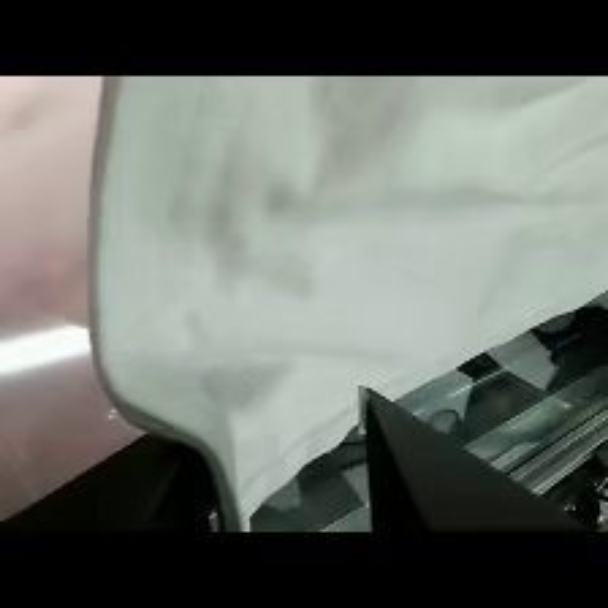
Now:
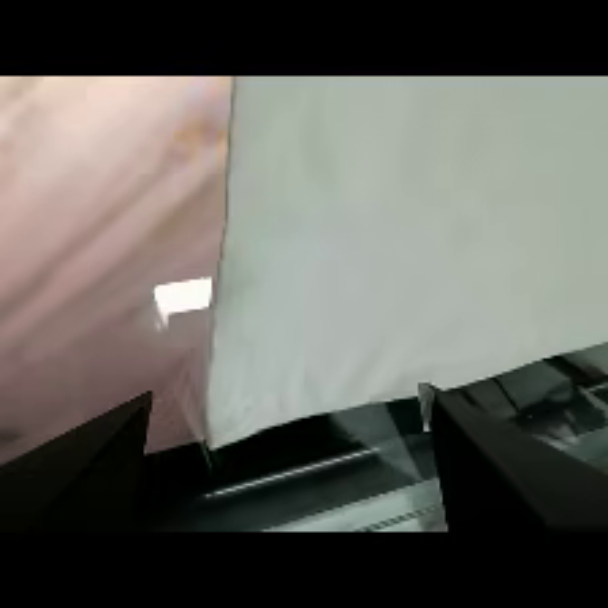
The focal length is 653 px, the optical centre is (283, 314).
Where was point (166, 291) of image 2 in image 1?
moved
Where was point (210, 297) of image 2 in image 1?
moved
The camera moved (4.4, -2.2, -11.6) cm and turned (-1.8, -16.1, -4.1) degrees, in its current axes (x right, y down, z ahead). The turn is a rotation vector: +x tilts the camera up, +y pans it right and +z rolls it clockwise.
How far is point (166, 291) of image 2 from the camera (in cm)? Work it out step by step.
Same point in image 1: it moved, so can't triangulate
Depth ~ 23.2 cm
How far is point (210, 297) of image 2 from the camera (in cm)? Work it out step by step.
Same point in image 1: it moved, so can't triangulate
Depth ~ 23.9 cm
